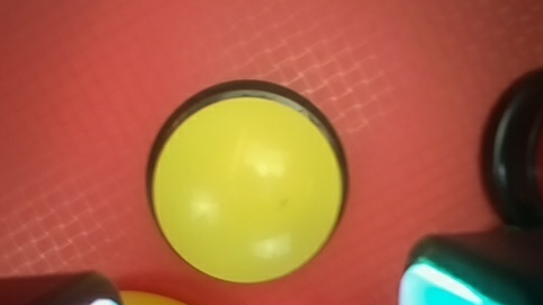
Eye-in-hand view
Q: teleop here, will the yellow button fit between the pads at 1.9 in open? True or false?
A: false
Q: Say how far the yellow button at (247, 177) is from the red tray at (393, 2). Round it.
A: It's about 4 in.
